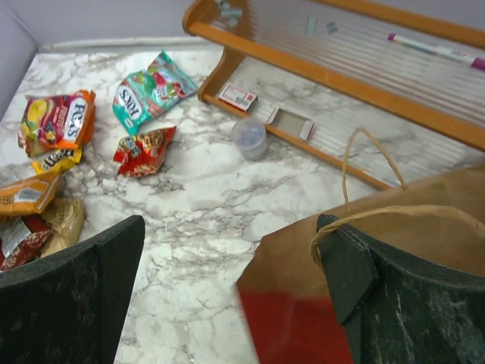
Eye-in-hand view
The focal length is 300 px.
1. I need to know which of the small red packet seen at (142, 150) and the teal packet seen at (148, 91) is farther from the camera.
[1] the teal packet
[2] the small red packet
1
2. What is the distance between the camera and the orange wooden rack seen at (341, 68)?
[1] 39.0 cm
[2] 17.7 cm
1
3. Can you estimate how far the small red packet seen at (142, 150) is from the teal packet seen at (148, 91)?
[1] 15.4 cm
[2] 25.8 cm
1
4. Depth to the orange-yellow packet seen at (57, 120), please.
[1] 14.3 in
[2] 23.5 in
2
